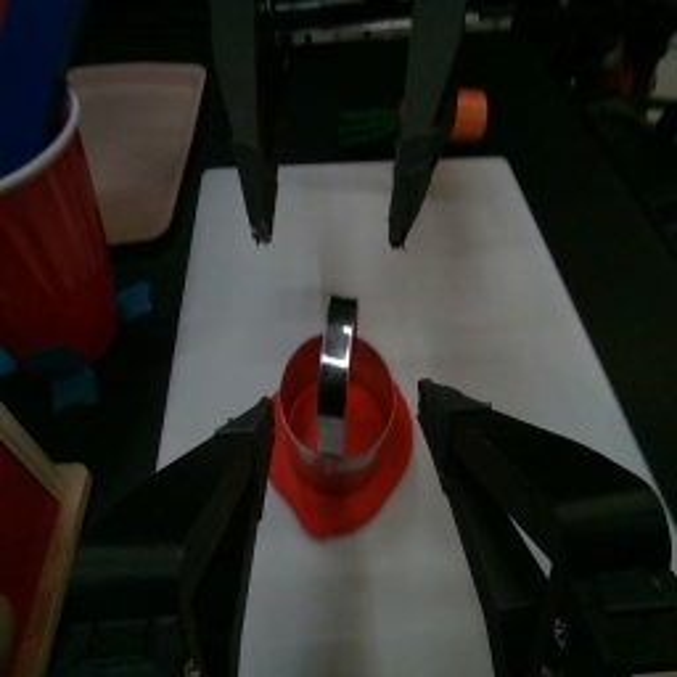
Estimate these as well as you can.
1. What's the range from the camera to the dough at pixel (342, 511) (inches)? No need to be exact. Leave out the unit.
9
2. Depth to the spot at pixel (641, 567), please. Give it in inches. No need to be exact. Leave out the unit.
3
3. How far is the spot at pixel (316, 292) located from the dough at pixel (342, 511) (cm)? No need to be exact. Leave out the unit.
13
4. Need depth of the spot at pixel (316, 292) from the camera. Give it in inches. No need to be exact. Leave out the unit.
12
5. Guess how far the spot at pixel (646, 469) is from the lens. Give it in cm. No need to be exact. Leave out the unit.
25
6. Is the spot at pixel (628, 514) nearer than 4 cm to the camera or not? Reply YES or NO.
NO.
